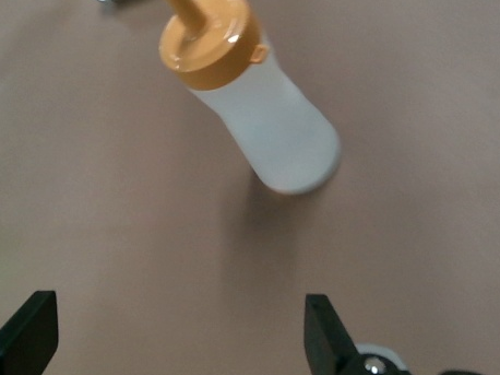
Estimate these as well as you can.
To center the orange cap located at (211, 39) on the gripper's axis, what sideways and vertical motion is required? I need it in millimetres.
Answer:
right: 11; up: 108
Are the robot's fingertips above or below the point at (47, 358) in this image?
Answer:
above
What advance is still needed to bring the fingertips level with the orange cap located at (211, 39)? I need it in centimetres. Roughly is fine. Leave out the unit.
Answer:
6
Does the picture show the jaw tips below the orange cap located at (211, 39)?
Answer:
yes
